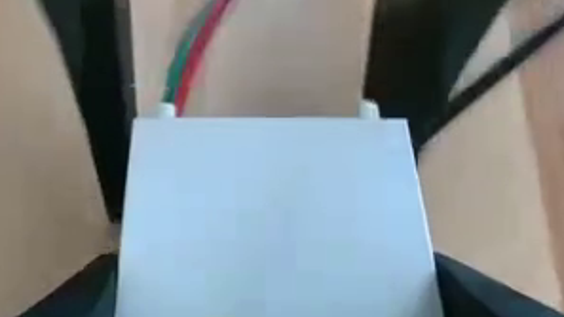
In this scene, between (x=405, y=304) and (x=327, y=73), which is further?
(x=327, y=73)

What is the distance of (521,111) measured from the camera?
0.17 meters

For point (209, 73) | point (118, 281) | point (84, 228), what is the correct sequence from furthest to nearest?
point (209, 73) → point (84, 228) → point (118, 281)

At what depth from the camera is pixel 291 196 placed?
10.3cm

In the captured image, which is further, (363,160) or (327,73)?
(327,73)

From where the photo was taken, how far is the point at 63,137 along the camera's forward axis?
0.503ft

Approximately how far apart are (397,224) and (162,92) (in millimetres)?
85

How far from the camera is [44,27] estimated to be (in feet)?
0.57

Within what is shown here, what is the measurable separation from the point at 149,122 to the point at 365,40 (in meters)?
0.09

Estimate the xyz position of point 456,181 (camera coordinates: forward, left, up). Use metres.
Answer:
(0.154, -0.042, -0.006)

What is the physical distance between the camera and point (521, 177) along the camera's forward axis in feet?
0.51

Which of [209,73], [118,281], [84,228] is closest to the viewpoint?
[118,281]

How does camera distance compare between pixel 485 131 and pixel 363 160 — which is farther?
pixel 485 131

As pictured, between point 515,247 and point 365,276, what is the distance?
6.4 centimetres

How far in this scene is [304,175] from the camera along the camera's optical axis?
0.347ft

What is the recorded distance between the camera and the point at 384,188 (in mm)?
106

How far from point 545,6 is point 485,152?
0.191 feet

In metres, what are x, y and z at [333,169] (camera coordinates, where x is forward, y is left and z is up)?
(0.107, -0.008, -0.002)

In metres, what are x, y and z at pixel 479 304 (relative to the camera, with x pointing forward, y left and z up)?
(0.089, -0.028, -0.021)

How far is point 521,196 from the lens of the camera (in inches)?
6.01

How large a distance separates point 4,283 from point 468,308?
98 mm

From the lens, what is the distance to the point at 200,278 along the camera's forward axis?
0.309 feet
